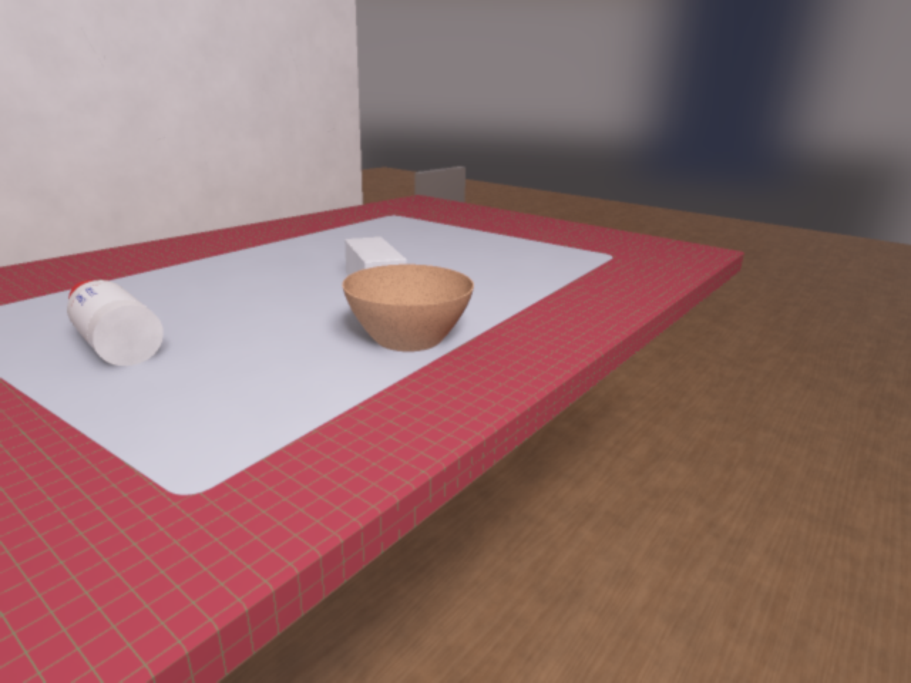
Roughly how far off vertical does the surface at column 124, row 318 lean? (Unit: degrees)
0°.
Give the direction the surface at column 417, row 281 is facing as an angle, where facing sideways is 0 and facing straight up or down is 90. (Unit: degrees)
22°.
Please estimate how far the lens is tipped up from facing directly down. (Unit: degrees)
66°.
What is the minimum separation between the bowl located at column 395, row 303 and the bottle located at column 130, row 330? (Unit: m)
0.135 meters.
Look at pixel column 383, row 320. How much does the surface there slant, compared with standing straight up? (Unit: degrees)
24°.
